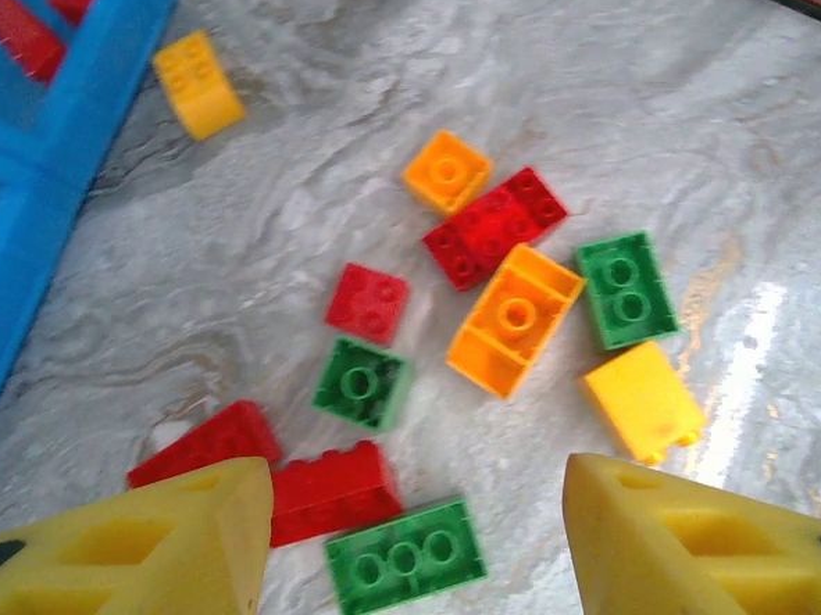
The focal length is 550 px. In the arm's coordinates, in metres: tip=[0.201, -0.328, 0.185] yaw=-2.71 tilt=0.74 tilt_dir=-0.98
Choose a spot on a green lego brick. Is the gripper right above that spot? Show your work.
Green lego brick: at (423, 553)
Going straight down, the gripper lands at: (466, 459)
Gap right in the image: about -0.018 m
Gap up in the image: about -0.037 m
Image right, in the arm's axes = (cos(yaw), sin(yaw)) = (cos(-2.71), sin(-2.71)) = (-0.908, -0.418)
Image up, in the arm's axes = (-sin(yaw), cos(yaw)) = (0.418, -0.908)
Move = gap right * image right + gap up * image up = -0.018 * (-0.908, -0.418) + (-0.037) * (0.418, -0.908) = (0.001, 0.041) m
New position = tip + move = (0.201, -0.328) + (0.001, 0.041) = (0.202, -0.287) m
Distance to move = sqrt(0.001^2 + 0.041^2) = 0.041 m
Lined up (within 0.02 m)? 0.041 >= 0.02, so no
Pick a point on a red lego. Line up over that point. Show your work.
Red lego: at (339, 490)
Going straight down, the gripper lands at: (466, 459)
Gap right in the image: about -0.050 m
Gap up in the image: about -0.011 m
Image right, in the arm's axes = (cos(yaw), sin(yaw)) = (cos(-2.71), sin(-2.71)) = (-0.908, -0.418)
Image up, in the arm's axes = (-sin(yaw), cos(yaw)) = (0.418, -0.908)
Move = gap right * image right + gap up * image up = -0.050 * (-0.908, -0.418) + (-0.011) * (0.418, -0.908) = (0.041, 0.031) m
New position = tip + move = (0.201, -0.328) + (0.041, 0.031) = (0.242, -0.297) m
Distance to move = sqrt(0.041^2 + 0.031^2) = 0.051 m
Lined up before moving (within 0.02 m)? 0.051 >= 0.02, so no
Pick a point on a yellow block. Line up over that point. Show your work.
Yellow block: at (203, 100)
Going straight down, the gripper lands at: (466, 459)
Gap right in the image: about -0.135 m
Gap up in the image: about 0.187 m
Image right, in the arm's axes = (cos(yaw), sin(yaw)) = (cos(-2.71), sin(-2.71)) = (-0.908, -0.418)
Image up, in the arm's axes = (-sin(yaw), cos(yaw)) = (0.418, -0.908)
Move = gap right * image right + gap up * image up = -0.135 * (-0.908, -0.418) + 0.187 * (0.418, -0.908) = (0.201, -0.113) m
New position = tip + move = (0.201, -0.328) + (0.201, -0.113) = (0.402, -0.441) m
Distance to move = sqrt(0.201^2 + (-0.113)^2) = 0.231 m
Lined up before moving (within 0.02 m)? 0.231 >= 0.02, so no
